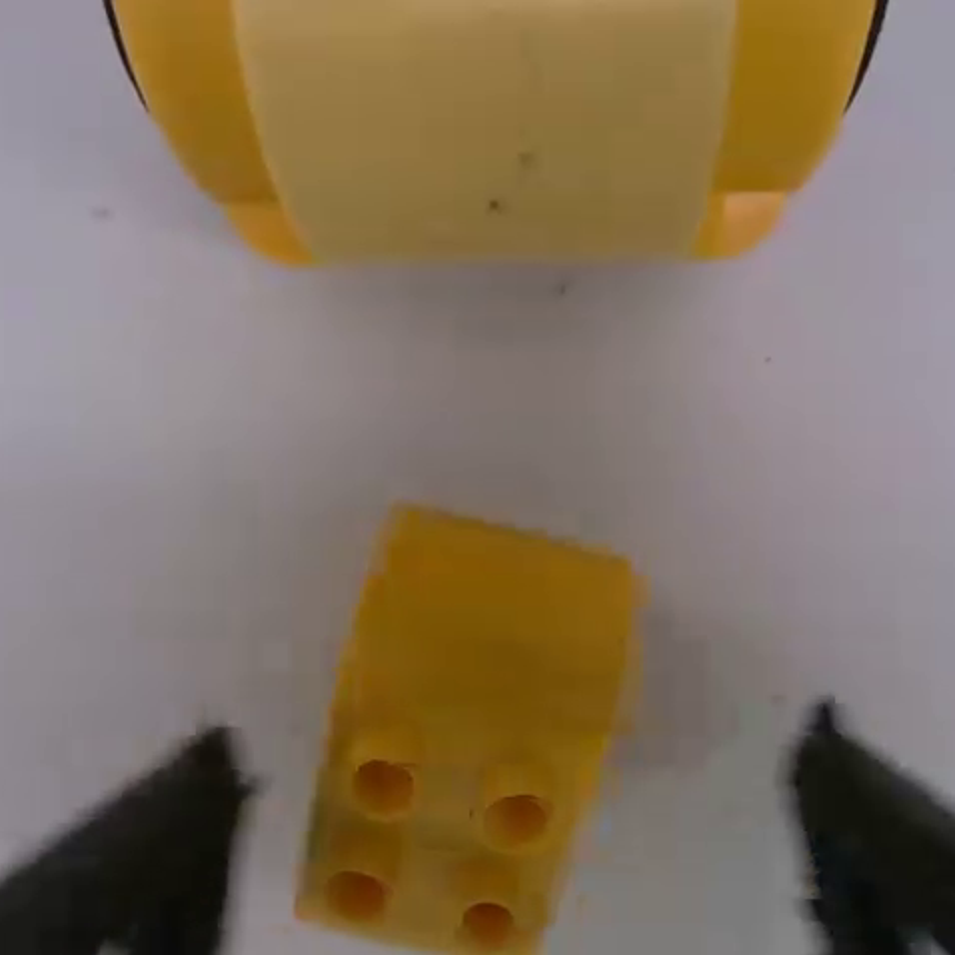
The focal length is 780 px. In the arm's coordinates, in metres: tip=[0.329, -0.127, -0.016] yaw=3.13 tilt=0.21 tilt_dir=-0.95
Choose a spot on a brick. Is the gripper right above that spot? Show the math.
Brick: at (484, 680)
Where the gripper would land: (504, 770)
Gap right in the picture ~ -0.001 m
Gap up in the picture ~ 0.015 m
Picture right, in the arm's axes = (cos(yaw), sin(yaw)) = (cos(3.13), sin(3.13)) = (-1.000, 0.012)
Picture up, in the arm's axes = (-sin(yaw), cos(yaw)) = (-0.012, -1.000)
Move = gap right * picture right + gap up * picture up = -0.001 * (-1.000, 0.012) + 0.015 * (-0.012, -1.000) = (0.001, -0.015) m
New position = tip + move = (0.329, -0.127) + (0.001, -0.015) = (0.330, -0.142) m
Length of the move = sqrt(0.001**2 + (-0.015)**2) = 0.015 m
Lined up (within 0.02 m)? 0.015 < 0.02, so yes
